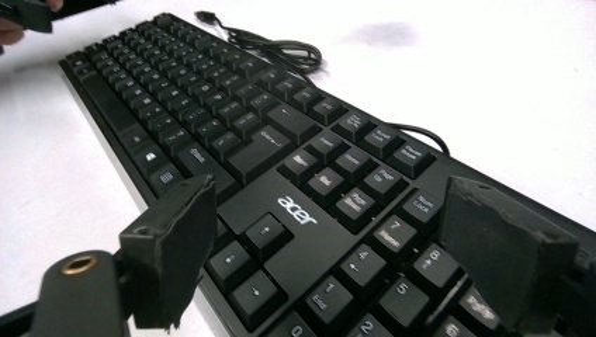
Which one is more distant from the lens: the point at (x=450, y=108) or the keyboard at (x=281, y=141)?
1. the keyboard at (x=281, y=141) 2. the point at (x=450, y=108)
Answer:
2
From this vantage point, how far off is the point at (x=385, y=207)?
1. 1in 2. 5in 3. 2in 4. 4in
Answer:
2
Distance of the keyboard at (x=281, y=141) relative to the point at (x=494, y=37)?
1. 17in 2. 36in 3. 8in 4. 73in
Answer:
3
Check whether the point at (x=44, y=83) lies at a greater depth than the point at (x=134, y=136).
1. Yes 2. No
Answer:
1
